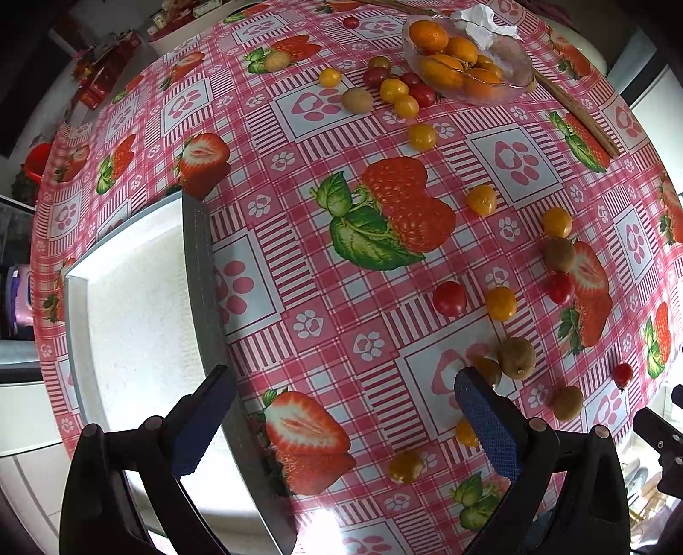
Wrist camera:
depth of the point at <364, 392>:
16.1cm
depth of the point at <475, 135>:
17.1cm
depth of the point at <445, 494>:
14.4cm
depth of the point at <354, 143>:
18.0cm
